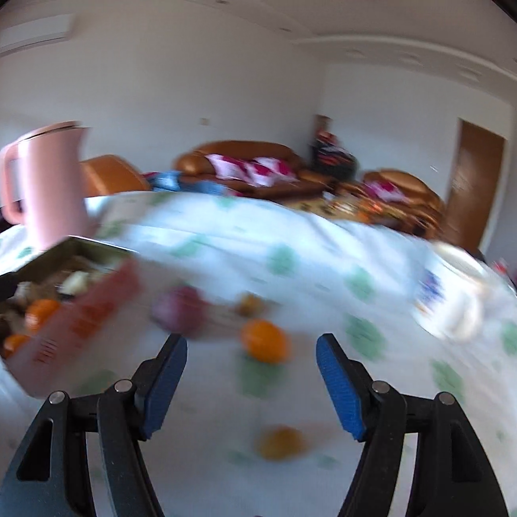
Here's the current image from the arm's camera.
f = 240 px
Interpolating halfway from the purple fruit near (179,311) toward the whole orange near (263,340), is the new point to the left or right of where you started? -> right
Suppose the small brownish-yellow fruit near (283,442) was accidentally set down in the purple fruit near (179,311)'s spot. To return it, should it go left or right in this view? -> right
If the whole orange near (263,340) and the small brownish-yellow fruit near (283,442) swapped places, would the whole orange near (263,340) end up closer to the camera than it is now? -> yes
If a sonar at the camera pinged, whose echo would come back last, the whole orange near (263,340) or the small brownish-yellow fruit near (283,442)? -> the whole orange
